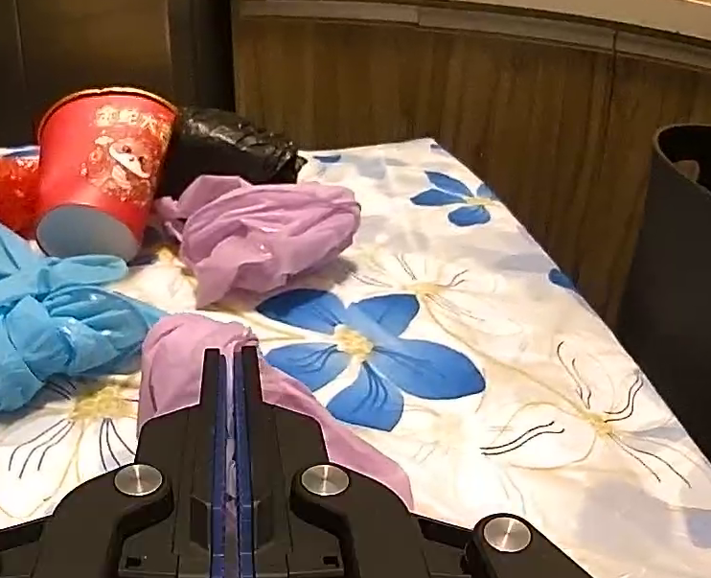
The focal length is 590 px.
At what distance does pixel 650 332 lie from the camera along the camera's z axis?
279mm

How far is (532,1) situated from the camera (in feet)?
2.287

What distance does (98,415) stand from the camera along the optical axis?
195 mm

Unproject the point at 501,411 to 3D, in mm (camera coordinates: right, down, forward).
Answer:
(57, 47, 218)

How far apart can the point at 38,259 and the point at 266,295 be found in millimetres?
105

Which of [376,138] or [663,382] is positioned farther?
[376,138]

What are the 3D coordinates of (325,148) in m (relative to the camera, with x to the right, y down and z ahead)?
(-0.046, -0.228, 0.930)

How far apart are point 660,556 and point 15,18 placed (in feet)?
3.768

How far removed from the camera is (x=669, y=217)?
0.260m

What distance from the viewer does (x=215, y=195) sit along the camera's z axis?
0.278 metres

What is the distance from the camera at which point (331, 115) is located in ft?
2.948

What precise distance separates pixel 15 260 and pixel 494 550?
0.769 feet

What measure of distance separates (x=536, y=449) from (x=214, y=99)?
866mm

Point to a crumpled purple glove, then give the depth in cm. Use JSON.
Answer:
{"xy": [183, 366], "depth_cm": 13.8}

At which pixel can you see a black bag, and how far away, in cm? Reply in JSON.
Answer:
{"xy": [230, 153], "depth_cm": 30.6}

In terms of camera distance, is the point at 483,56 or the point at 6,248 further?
the point at 483,56

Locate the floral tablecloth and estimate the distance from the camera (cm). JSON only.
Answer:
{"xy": [523, 380], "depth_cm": 23.8}

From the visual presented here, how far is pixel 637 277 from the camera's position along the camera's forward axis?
11.94 inches

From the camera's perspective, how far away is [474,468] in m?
0.191

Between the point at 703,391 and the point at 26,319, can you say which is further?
the point at 703,391
